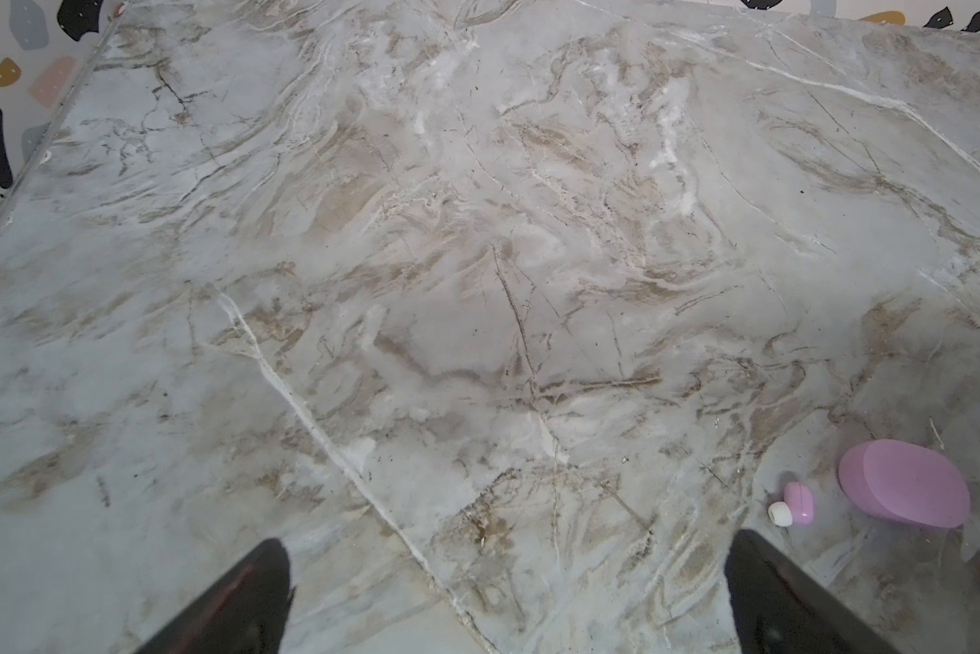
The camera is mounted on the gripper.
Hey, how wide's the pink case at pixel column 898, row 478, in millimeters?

42 mm.

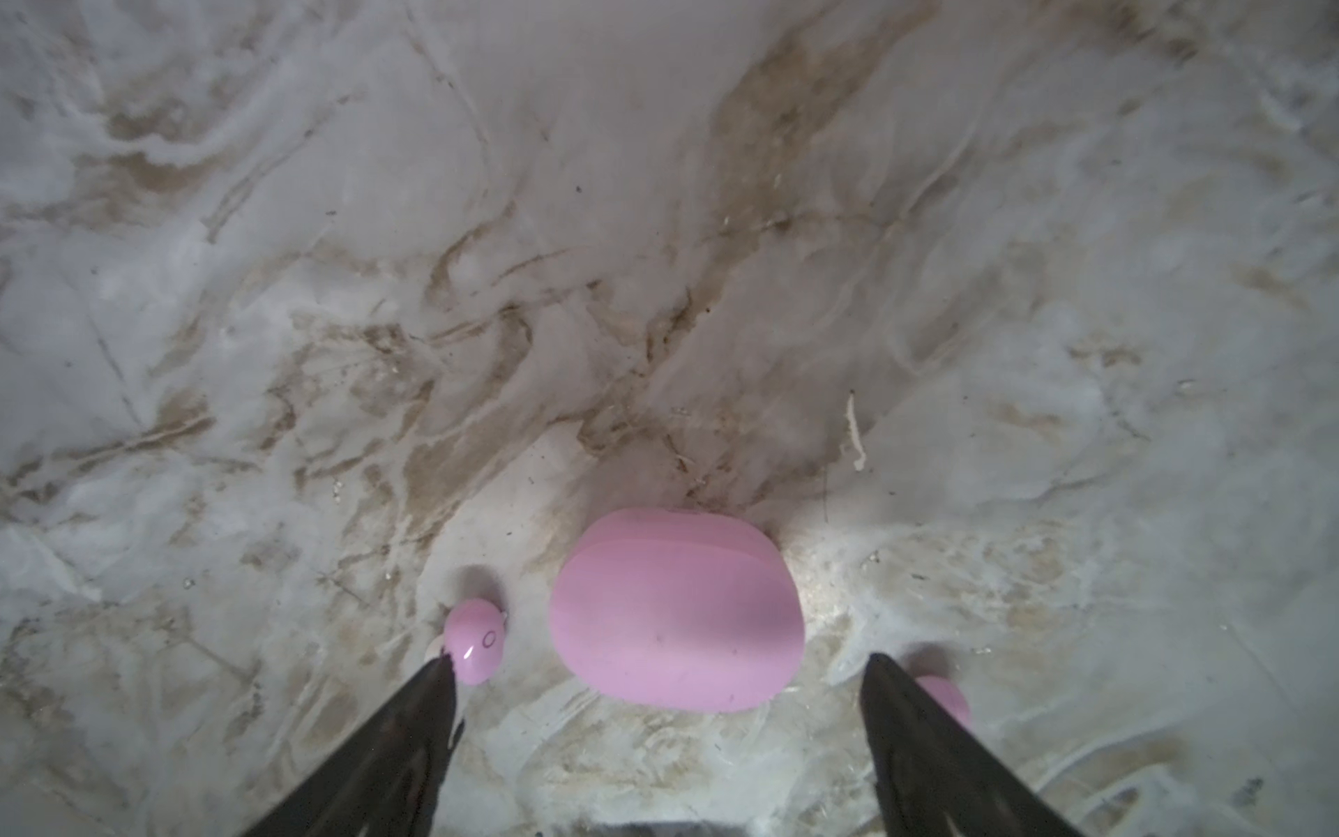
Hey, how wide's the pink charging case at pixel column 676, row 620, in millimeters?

57 mm.

